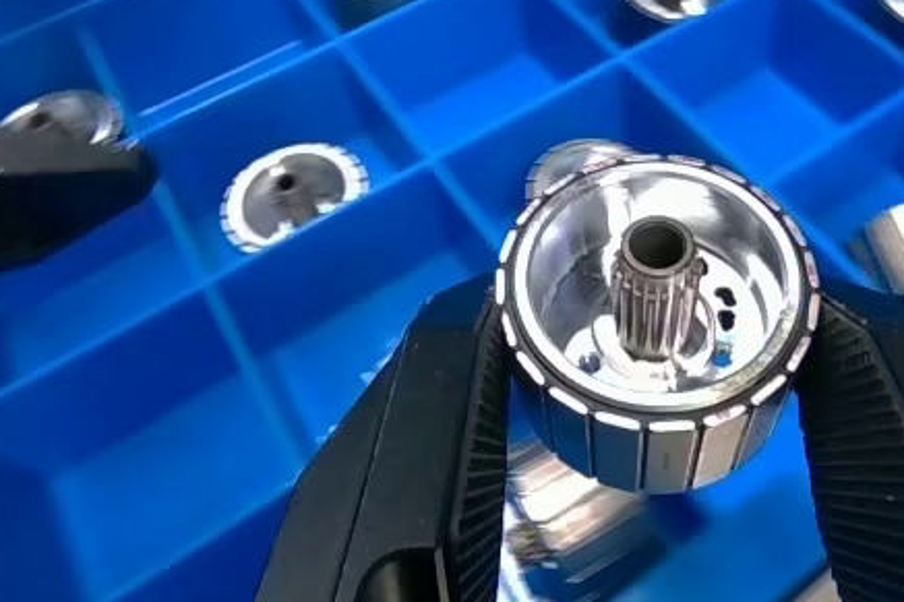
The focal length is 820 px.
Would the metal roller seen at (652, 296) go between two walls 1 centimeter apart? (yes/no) no
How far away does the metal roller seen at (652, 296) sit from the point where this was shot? 8.6 centimeters
